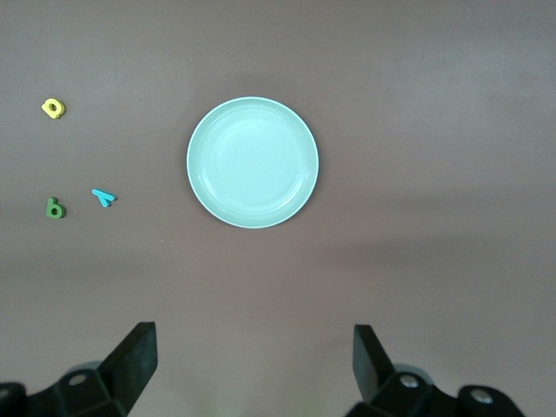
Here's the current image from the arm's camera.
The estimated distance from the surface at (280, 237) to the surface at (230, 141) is 0.175 metres.
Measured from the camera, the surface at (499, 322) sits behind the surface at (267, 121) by 0.092 metres.
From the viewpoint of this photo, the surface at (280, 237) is 0.560 metres away.
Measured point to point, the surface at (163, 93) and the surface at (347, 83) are 0.278 metres apart.
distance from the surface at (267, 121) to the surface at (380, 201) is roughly 0.223 metres
